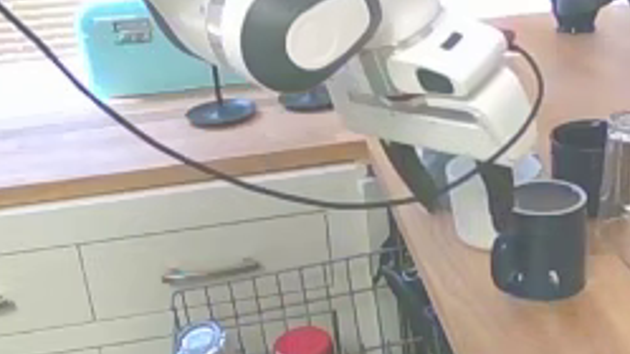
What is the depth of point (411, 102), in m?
0.822
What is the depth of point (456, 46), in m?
0.757
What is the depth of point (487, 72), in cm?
76.9
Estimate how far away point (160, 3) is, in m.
0.750
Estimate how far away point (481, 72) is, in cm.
75.9
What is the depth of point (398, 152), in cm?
89.6
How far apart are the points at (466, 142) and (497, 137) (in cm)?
4.1
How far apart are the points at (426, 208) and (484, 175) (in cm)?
11.2
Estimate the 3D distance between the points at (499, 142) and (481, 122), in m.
0.022
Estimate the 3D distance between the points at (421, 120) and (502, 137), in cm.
8.4
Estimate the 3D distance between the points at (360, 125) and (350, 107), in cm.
2.0
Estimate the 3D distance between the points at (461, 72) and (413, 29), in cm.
5.2
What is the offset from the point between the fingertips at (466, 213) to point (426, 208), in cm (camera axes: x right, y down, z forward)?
-3.7, -0.4, 1.6
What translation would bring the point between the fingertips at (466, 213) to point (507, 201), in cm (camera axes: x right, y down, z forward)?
3.4, -1.3, -4.2
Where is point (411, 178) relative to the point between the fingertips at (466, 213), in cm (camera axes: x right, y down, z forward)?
-5.1, -3.3, -0.5
